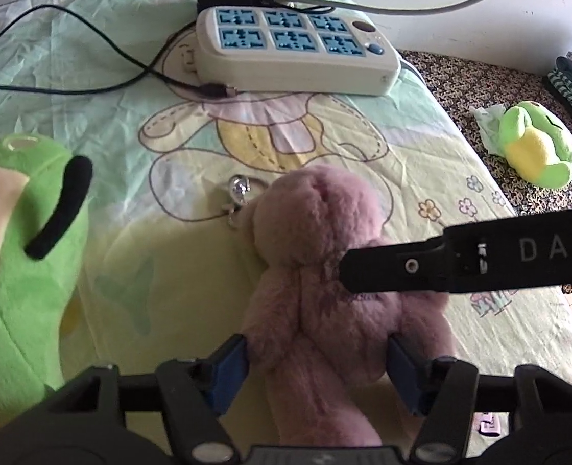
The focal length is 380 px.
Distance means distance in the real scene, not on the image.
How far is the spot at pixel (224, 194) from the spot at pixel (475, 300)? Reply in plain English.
It comes to 16.9 cm.
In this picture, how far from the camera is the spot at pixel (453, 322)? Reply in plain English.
The depth is 20.6 cm.
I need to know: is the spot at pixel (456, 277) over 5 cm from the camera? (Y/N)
Y
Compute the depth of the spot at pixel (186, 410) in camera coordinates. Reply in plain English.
Maybe 7.4 cm.
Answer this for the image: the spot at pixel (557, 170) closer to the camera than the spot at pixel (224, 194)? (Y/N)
N
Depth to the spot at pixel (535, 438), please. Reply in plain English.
5.3 cm or so.
